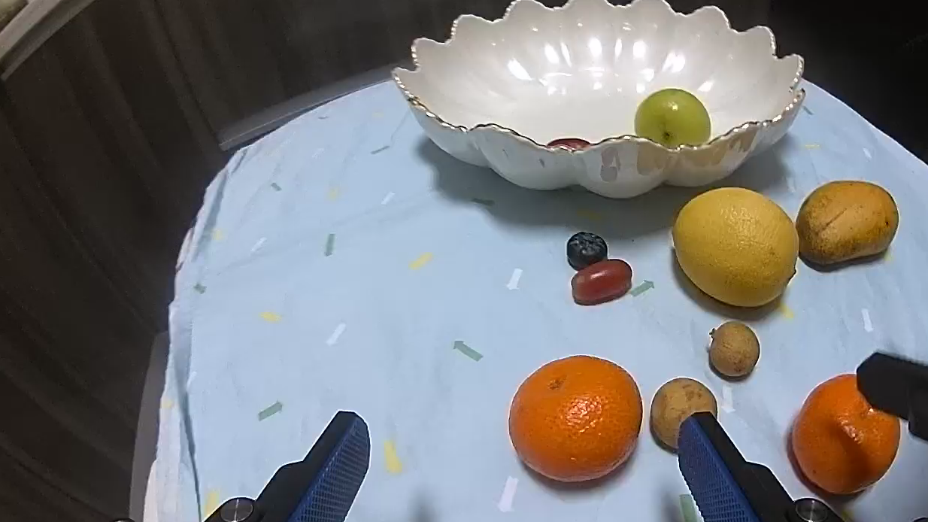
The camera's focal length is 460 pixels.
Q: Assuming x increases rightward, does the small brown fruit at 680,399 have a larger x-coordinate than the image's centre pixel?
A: Yes.
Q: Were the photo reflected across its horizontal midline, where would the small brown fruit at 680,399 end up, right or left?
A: Right.
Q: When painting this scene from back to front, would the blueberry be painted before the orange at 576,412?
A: Yes.
